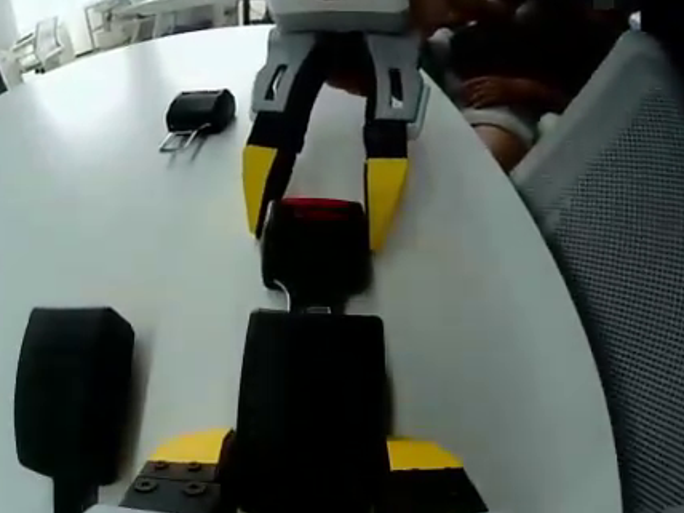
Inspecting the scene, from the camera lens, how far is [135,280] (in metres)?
0.154

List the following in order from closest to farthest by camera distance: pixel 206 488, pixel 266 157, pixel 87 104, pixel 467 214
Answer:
pixel 206 488 → pixel 266 157 → pixel 467 214 → pixel 87 104

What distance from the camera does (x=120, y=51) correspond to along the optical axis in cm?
45.1

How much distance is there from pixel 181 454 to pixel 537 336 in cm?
17.7

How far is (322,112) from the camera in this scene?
0.279 meters

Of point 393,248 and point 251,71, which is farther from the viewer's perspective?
point 251,71

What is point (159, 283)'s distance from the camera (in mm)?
155

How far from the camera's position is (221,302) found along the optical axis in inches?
6.00

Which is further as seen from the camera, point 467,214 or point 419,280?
point 467,214

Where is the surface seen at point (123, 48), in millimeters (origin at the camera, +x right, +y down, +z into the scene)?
(-405, -417, 465)

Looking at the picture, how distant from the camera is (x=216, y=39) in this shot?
453mm

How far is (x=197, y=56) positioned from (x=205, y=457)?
487mm

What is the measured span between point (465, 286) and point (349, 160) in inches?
4.69

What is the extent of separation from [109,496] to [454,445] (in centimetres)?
14.7

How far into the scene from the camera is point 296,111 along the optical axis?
0.601ft

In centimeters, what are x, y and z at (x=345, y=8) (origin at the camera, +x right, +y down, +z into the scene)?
(0.7, -13.2, 14.6)

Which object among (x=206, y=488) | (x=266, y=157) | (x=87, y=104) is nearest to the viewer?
(x=206, y=488)

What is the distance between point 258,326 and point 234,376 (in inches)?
1.46

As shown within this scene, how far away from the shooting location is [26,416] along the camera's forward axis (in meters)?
0.076

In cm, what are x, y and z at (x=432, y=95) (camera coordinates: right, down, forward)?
(10.5, -17.9, 33.8)

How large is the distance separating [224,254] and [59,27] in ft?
15.235

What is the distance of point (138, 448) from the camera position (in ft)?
0.340

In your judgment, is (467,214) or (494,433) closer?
(494,433)
